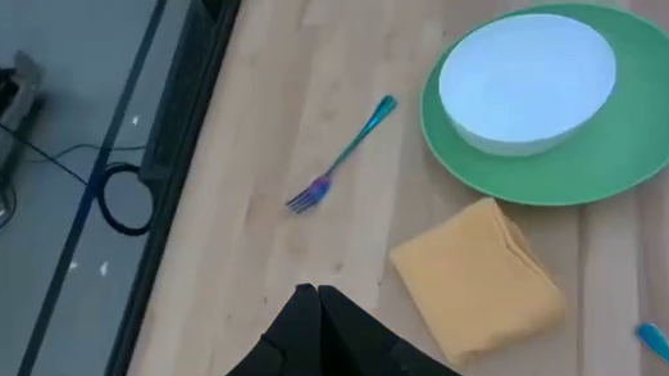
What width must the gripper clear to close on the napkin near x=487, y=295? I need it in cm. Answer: Probably around 11.2 centimeters.
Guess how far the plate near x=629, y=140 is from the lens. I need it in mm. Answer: 420 millimeters from the camera.
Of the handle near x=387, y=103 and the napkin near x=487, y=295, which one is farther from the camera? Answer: Farther: the handle
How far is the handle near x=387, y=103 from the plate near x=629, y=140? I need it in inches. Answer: Roughly 10.3 inches in a straight line.
